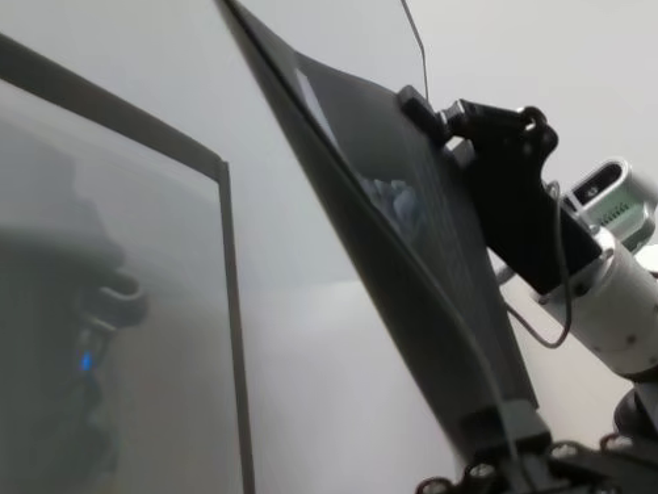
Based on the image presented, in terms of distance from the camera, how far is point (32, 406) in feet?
0.950

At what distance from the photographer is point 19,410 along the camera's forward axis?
284 mm

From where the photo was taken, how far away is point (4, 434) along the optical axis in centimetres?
27.6

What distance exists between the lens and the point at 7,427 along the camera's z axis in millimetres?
277
